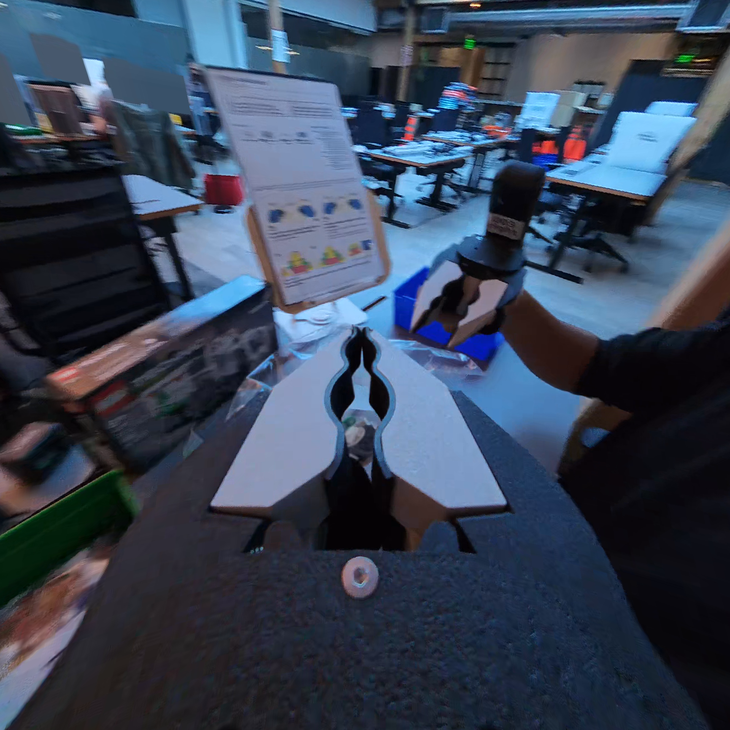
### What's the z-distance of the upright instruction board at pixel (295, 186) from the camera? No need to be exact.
approximately 65 centimetres

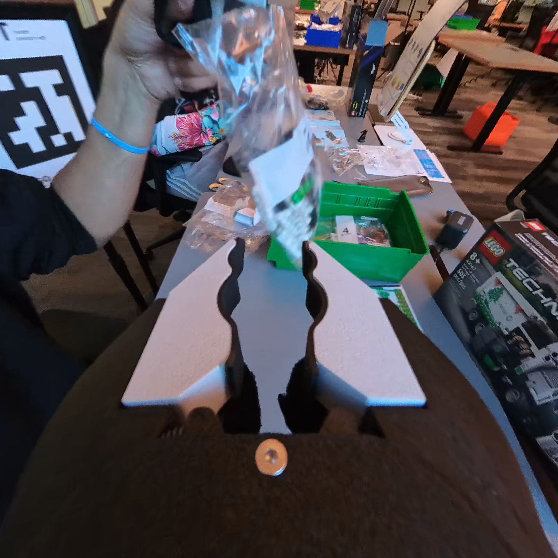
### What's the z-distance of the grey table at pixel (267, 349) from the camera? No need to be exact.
approximately 45 centimetres

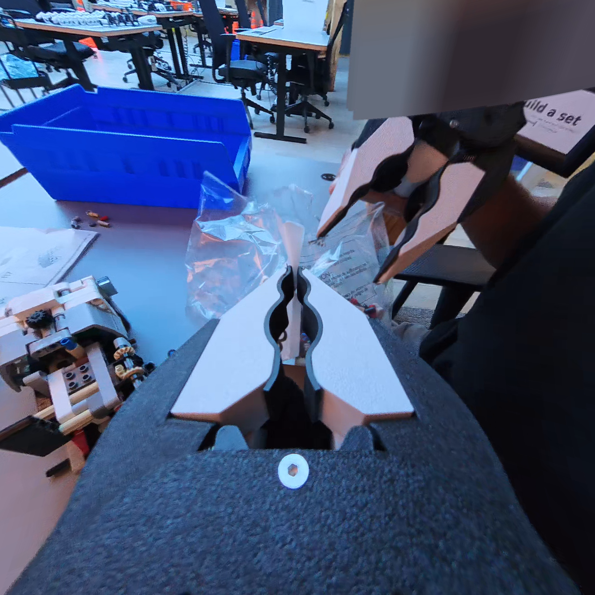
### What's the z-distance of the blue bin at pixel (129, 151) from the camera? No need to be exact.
approximately 32 centimetres

